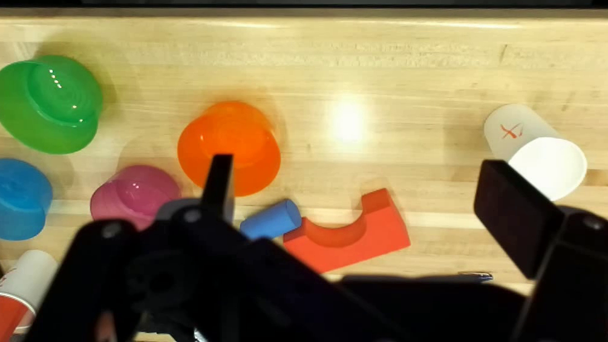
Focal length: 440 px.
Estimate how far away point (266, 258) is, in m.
0.09
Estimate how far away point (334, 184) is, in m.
0.57
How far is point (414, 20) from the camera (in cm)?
45.9
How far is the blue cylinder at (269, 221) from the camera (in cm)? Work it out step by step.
True size ~ 4.0 cm
Edge pixels: (263, 208), (278, 237)
Size in the image = sqrt((278 - 263)**2 + (237 - 208)**2) = 33 px
Depth = focal length * true size / size in the image = 440 * 4.0 / 33 = 53.3 cm
